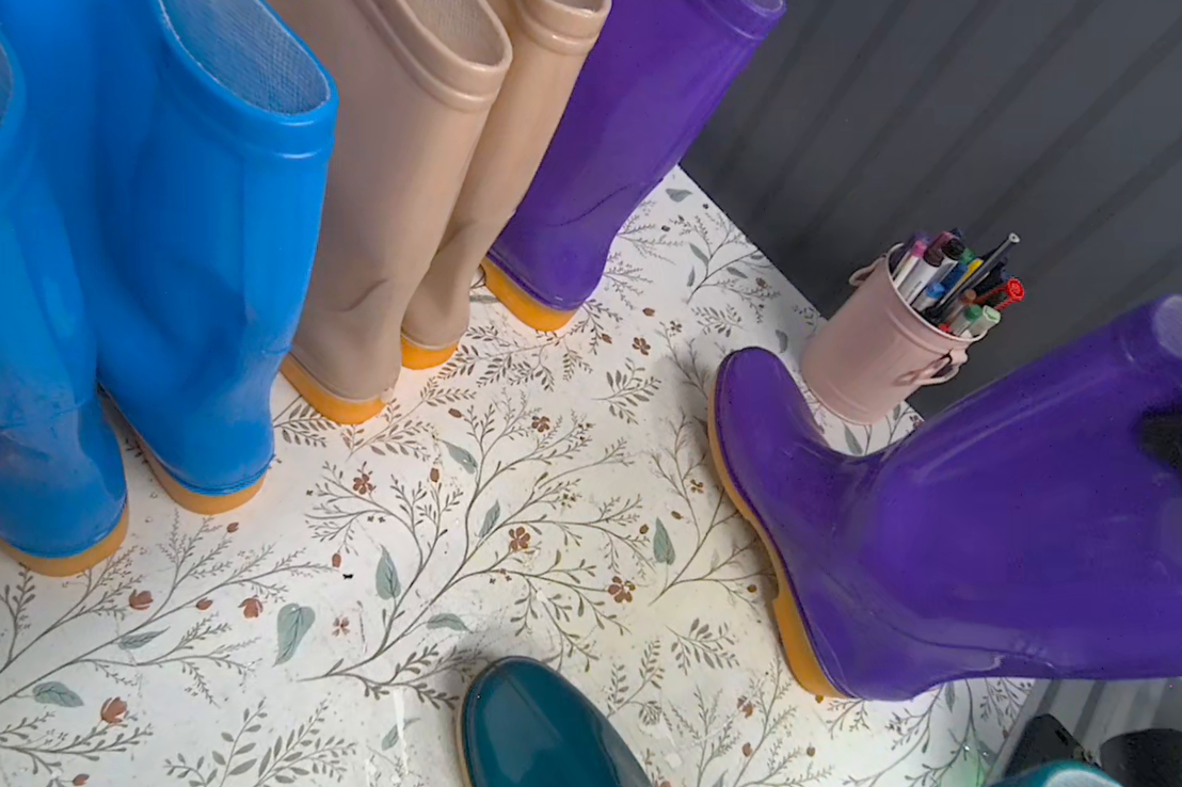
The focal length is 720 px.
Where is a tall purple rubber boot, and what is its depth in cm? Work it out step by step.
Position in the image: (1002, 547)
Endpoints: (1059, 349), (1077, 677)
Size in the image = sqrt((1077 - 1059)^2 + (677 - 349)^2) = 328 px
True size: about 15.6 cm
Depth = focal length * true size / size in the image = 720 * 15.6 / 328 = 34.2 cm
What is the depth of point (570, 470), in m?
0.510
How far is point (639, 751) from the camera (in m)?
0.425
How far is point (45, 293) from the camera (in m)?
0.217
